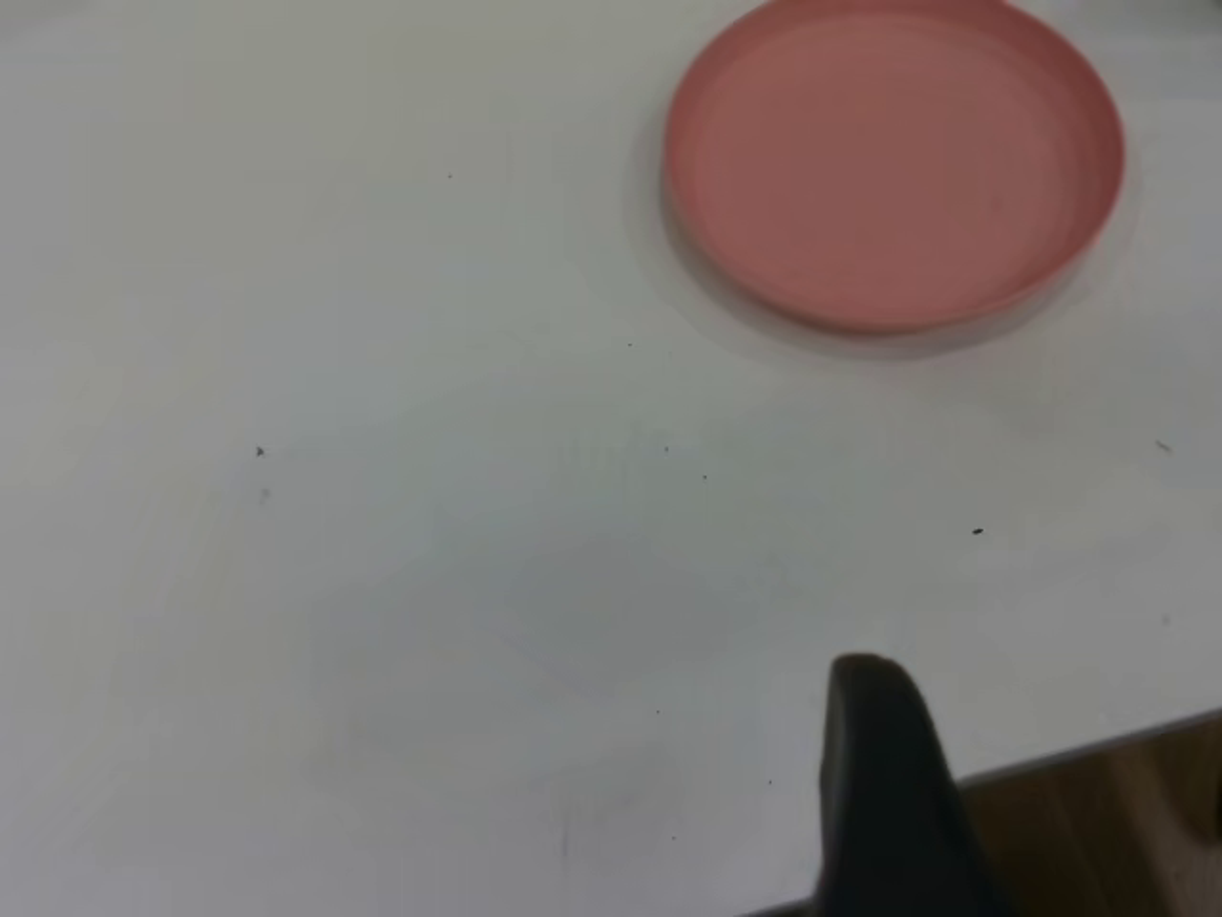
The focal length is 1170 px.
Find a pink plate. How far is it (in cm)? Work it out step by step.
Pixel: (888, 163)
Opposite edges: (665, 166), (1121, 166)
Size in the image = 1121 - 665 = 456 px
Real size: about 20.0 cm
Depth = focal length * real size / size in the image = 1170 * 20.0 / 456 = 51.3 cm
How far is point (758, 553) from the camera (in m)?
0.459
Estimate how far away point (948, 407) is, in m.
0.483
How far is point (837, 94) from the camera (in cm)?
56.2
